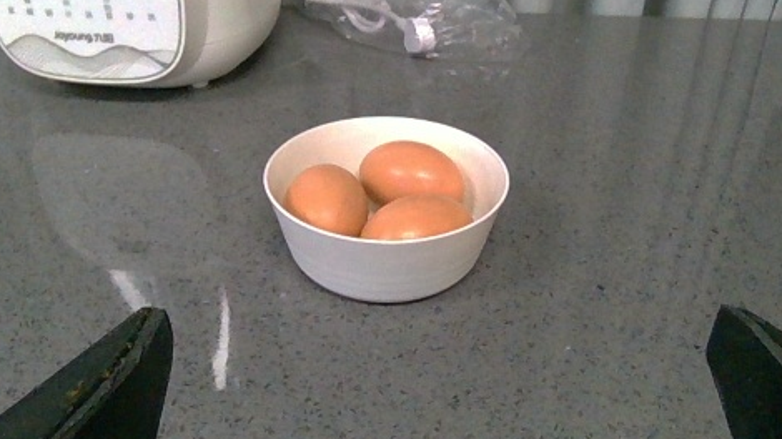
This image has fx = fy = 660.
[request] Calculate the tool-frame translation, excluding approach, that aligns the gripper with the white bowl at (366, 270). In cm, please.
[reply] 1.2 cm left, then 11.2 cm down.
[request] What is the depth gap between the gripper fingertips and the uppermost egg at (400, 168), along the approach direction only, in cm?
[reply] 22.8 cm.
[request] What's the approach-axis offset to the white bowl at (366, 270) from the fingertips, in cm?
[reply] 15.7 cm.
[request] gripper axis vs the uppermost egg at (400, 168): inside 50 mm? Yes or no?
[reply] No.
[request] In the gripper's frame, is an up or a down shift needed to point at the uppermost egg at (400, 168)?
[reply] Down.
